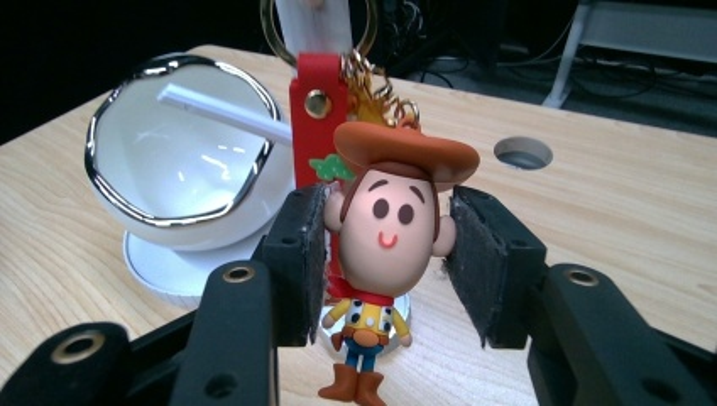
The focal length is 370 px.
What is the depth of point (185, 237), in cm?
22.7
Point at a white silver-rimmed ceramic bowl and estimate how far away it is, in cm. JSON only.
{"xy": [193, 178], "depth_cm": 29.1}
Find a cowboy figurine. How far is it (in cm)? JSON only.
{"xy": [410, 164], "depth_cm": 8.3}
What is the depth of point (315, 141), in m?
0.10
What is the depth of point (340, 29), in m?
0.10
